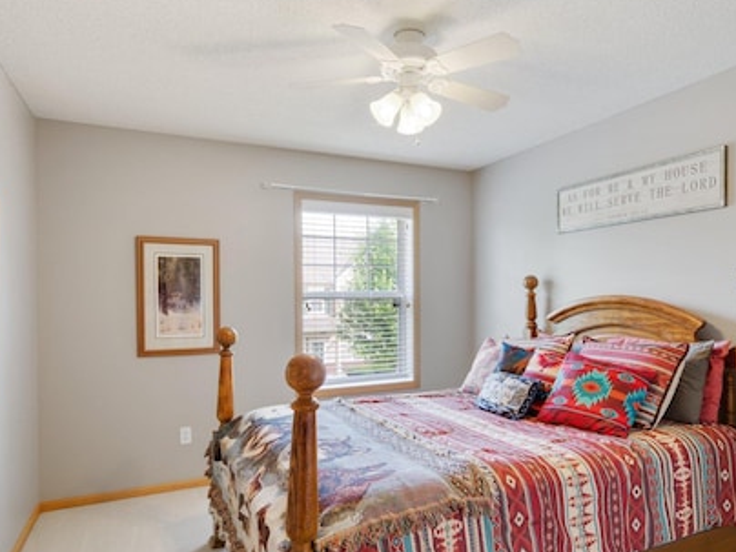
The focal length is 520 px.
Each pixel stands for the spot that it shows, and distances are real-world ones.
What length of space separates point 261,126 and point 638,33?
7.41ft

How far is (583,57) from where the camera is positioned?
2.50 m

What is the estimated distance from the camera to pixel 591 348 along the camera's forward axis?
279 cm

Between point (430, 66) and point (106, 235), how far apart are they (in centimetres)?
249

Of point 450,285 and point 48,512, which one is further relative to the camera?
point 450,285

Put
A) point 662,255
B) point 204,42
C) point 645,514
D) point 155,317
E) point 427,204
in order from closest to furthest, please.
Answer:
point 645,514 < point 204,42 < point 662,255 < point 155,317 < point 427,204

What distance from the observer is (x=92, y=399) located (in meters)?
3.47

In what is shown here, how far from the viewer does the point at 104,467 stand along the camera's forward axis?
3478 millimetres

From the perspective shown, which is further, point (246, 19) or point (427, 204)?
point (427, 204)

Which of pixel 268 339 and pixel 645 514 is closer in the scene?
pixel 645 514

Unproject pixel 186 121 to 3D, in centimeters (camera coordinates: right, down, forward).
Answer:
(-115, -98, 344)

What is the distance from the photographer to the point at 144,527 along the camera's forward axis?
9.99ft

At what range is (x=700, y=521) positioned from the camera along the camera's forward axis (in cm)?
211

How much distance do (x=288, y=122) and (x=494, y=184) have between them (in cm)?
186

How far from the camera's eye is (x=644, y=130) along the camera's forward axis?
3064 mm

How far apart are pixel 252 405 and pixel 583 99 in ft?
9.89

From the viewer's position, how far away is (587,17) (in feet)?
7.07

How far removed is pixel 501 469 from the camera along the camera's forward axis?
1.80 m

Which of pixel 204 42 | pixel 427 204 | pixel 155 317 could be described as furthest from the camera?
pixel 427 204

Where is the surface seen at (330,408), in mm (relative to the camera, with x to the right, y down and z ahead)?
(-203, 754, 2895)

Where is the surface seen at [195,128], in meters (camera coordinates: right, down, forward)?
(-1.14, -0.97, 3.58)

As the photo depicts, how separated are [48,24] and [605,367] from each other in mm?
2944

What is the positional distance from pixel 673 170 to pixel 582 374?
1.32 meters
